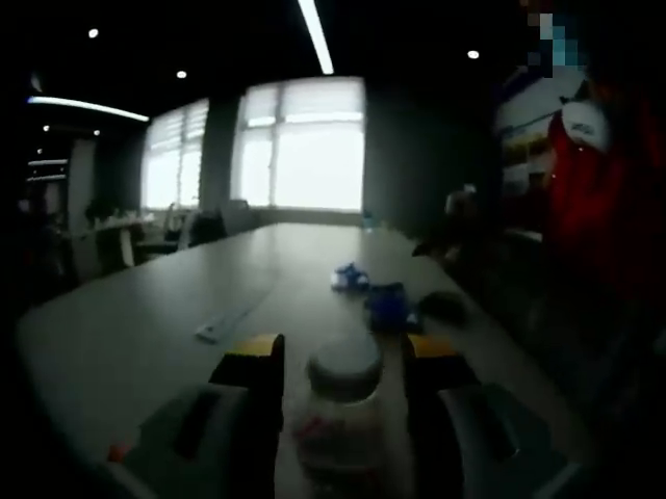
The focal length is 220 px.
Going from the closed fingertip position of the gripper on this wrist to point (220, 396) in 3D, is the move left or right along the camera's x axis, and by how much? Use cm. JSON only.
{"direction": "left", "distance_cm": 3.6}

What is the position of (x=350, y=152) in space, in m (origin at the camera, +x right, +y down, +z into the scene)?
(0.096, -1.086, 2.471)

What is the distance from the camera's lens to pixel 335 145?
2.47 metres

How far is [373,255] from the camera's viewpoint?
1.03m

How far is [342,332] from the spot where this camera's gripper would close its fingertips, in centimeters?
29.3

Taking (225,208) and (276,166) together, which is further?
(276,166)

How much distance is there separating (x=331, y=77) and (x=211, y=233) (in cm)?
238.5

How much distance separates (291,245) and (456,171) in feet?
6.87

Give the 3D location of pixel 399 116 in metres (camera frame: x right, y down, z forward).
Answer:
(0.670, -1.491, 2.234)

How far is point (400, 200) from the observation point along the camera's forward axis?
7.992ft

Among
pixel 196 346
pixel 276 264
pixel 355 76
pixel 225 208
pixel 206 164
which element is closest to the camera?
pixel 196 346

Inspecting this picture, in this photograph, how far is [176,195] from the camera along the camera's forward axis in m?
2.78

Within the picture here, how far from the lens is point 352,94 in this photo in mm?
2329

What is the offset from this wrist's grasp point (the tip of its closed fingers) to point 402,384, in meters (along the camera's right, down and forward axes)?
(0.086, 0.145, 0.130)

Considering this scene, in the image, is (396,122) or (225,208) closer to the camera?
(225,208)

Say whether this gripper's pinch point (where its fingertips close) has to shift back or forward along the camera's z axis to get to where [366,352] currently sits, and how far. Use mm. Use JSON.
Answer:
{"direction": "back", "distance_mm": 34}

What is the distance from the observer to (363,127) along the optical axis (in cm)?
238.0

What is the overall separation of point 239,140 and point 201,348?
9.886 feet

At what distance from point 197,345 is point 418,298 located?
52.3cm

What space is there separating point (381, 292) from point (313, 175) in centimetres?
226.3

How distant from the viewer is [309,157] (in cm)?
253.1

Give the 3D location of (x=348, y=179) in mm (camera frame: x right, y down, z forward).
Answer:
(70, -760, 2532)

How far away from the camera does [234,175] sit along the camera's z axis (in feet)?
8.61

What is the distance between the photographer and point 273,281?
0.63m

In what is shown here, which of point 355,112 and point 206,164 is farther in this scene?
point 206,164

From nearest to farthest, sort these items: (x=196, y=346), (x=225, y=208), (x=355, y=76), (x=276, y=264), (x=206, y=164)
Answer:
(x=196, y=346) → (x=276, y=264) → (x=225, y=208) → (x=355, y=76) → (x=206, y=164)

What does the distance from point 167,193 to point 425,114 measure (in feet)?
13.22
